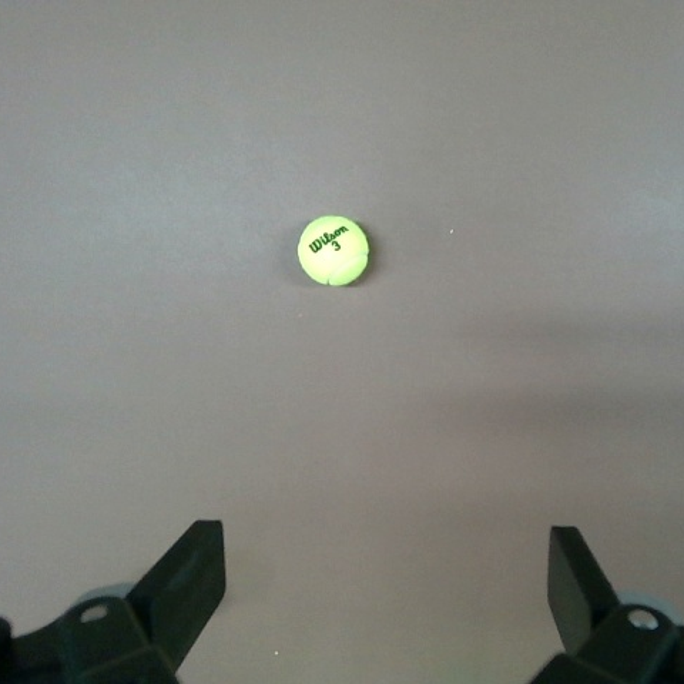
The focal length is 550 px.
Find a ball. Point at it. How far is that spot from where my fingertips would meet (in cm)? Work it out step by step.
Where the fingertips would meet: at (387, 556), depth ~ 16.4 cm
Ball: at (334, 250), depth ~ 52.4 cm
Forward = object depth - fingertip depth = 52.4 - 16.4 = 36.0 cm
Right of the fingertips ~ -7.3 cm
Down from the fingertips ~ -15.5 cm
Straight-line distance = sqrt(forward**2 + right**2 + down**2) = sqrt(36.0**2 + (-7.3)**2 + (-15.5)**2) = 39.9 cm
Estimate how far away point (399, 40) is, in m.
0.553
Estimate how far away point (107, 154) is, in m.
0.561
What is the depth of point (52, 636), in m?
0.106
